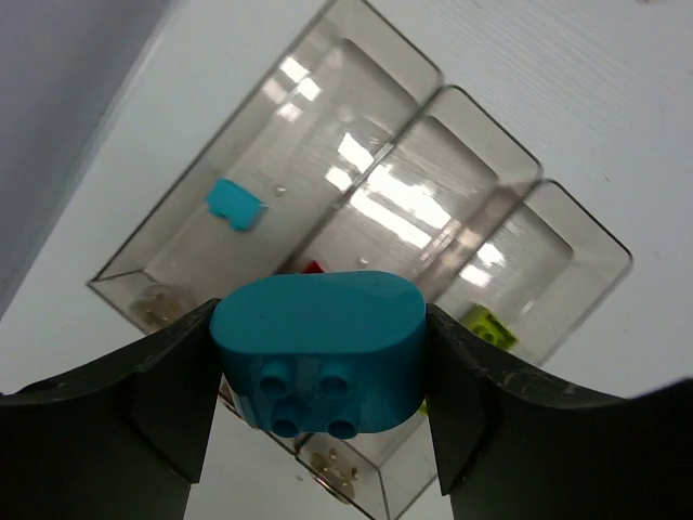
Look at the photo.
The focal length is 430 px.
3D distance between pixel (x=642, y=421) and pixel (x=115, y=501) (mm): 82
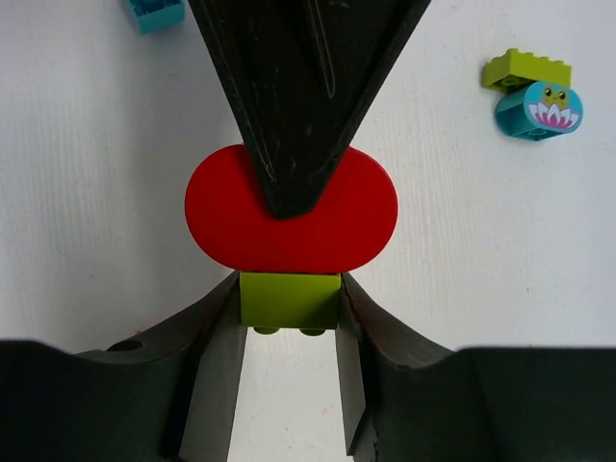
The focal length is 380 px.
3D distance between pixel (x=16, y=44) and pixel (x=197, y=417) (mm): 269
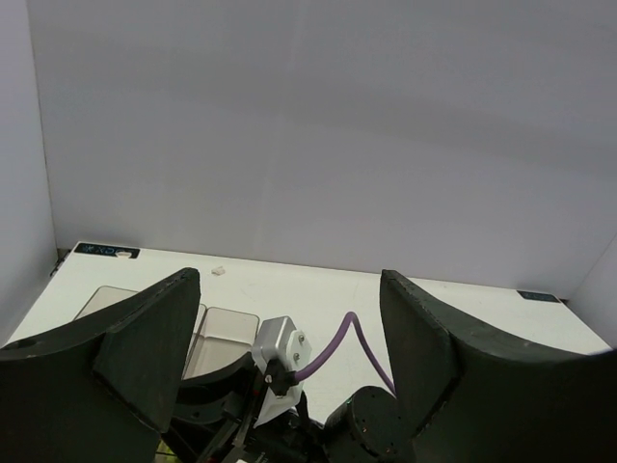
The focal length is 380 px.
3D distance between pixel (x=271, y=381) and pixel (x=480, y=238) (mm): 705
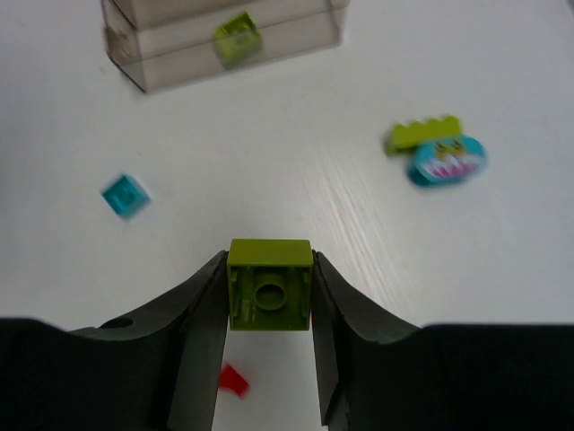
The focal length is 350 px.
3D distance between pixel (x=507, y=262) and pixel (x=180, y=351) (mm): 352
